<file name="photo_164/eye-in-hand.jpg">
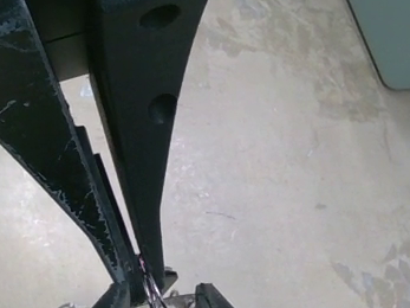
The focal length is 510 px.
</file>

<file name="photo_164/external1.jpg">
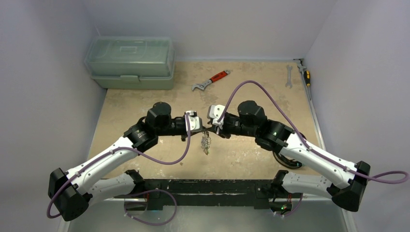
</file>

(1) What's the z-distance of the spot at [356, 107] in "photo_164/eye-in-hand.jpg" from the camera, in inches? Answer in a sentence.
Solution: The camera is 21.3 inches from the spot at [356, 107] in "photo_164/eye-in-hand.jpg".
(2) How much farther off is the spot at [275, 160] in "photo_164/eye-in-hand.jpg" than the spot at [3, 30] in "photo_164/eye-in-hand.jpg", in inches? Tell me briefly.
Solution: Close to 15.7 inches.
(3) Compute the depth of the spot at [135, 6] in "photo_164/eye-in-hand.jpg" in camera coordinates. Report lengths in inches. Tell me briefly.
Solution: Depth: 3.6 inches.
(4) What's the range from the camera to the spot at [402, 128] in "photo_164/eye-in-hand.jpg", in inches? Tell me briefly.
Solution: Roughly 21.6 inches.
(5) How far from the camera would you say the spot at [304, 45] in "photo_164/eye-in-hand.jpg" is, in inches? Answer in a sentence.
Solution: The depth is 21.9 inches.
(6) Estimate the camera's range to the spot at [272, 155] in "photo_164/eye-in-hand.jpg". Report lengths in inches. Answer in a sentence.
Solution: It's about 19.1 inches away.
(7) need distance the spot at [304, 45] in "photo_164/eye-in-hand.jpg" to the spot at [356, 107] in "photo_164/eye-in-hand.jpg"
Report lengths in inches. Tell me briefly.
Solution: 3.3 inches
